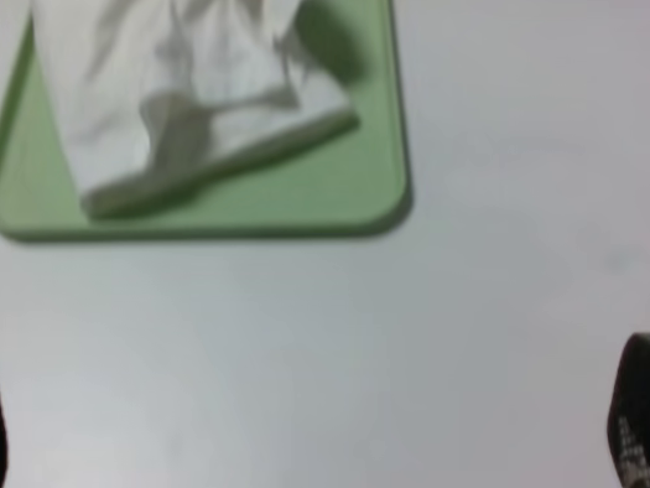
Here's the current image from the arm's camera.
| depth reading for the tray at [370, 182] | 0.39 meters |
| the tray at [370, 182] offset left or right | right: 0.05 meters |
